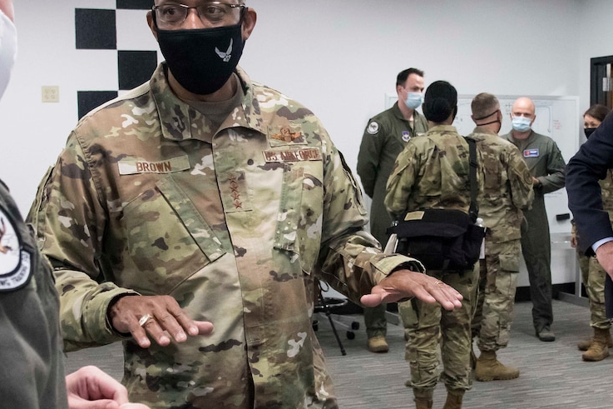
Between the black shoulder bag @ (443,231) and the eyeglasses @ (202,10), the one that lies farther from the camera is the black shoulder bag.
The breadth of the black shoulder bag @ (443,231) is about 30 centimeters.
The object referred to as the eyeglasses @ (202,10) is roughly 15 centimeters long.
